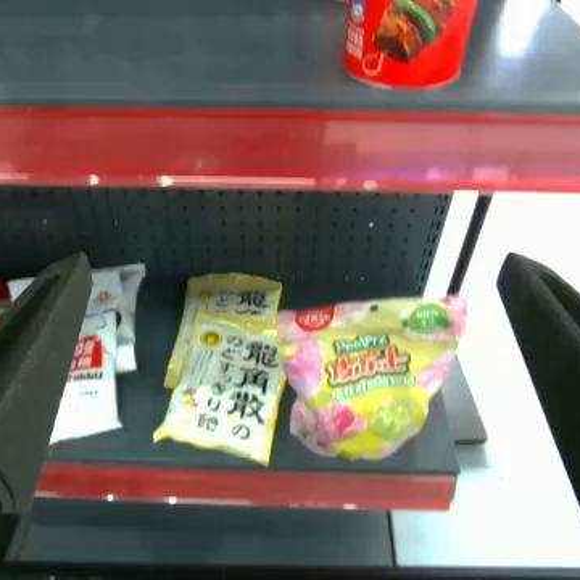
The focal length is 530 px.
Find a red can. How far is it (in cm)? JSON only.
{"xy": [405, 33], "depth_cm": 25.7}
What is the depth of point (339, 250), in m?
0.746
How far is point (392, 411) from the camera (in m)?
0.551
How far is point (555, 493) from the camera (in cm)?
114.3
